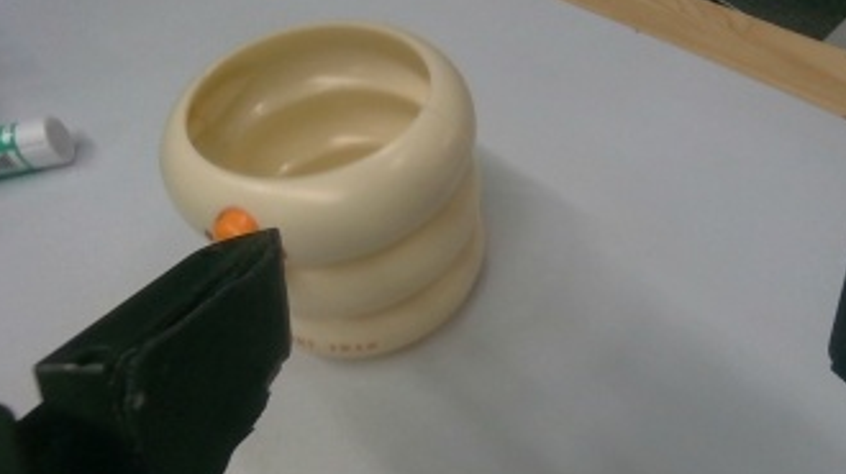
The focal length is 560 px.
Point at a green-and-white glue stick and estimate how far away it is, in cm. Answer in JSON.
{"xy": [16, 149], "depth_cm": 28.2}
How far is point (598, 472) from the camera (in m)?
0.20
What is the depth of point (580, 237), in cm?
26.2
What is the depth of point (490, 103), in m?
0.32
